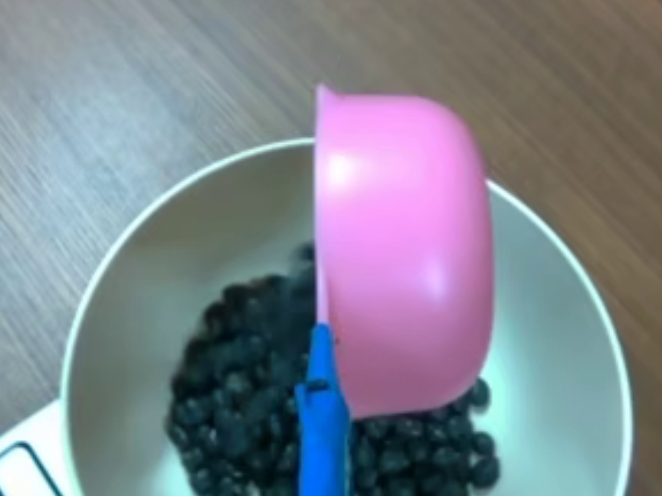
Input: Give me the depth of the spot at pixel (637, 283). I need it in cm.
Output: 35.7 cm
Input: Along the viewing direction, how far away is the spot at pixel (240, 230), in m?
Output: 0.270 m
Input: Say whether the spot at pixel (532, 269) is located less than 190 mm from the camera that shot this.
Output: no
